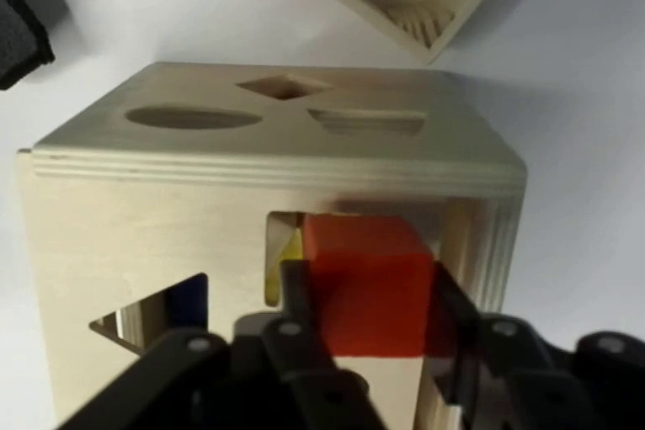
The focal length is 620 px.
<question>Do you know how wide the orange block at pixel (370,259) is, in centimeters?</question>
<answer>3.0 centimeters</answer>
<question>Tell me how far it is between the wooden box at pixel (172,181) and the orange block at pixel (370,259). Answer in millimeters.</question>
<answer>69 millimeters</answer>
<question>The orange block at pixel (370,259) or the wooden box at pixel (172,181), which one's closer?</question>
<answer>The orange block</answer>
